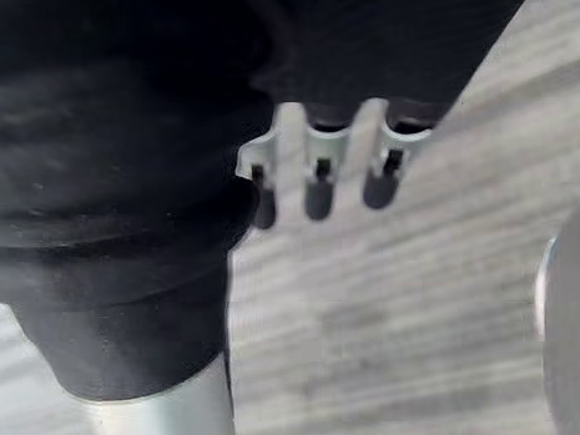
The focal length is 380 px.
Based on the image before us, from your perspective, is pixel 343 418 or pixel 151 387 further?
pixel 343 418

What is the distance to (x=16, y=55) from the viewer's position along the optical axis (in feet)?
0.128

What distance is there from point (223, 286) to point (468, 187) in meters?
0.516

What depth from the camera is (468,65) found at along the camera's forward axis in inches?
3.86

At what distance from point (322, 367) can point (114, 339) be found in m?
0.534

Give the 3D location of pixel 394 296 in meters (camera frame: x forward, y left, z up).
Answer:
(0.524, -0.149, -0.112)

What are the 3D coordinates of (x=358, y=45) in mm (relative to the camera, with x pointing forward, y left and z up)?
(85, -15, 37)

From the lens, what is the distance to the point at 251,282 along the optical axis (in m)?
0.615

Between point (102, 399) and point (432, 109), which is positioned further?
point (432, 109)

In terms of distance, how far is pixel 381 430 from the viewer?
49.6 cm

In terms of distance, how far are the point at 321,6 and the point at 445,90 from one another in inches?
2.02

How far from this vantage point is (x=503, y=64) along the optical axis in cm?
53.6

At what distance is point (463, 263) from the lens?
50.0 centimetres

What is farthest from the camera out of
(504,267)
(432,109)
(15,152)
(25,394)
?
(25,394)

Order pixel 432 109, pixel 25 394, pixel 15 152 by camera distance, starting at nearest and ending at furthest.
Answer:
pixel 15 152 → pixel 432 109 → pixel 25 394

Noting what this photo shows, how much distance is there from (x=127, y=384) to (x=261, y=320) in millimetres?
554

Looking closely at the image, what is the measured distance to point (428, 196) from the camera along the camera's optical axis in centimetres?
53.4

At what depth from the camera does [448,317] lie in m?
0.493

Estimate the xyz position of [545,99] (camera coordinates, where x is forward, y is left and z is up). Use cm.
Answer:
(50.7, -33.3, 15.3)

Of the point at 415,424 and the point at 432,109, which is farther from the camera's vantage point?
the point at 415,424

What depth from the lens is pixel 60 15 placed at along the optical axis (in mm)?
37

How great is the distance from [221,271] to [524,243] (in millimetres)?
514

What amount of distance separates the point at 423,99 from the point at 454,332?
45.9 cm
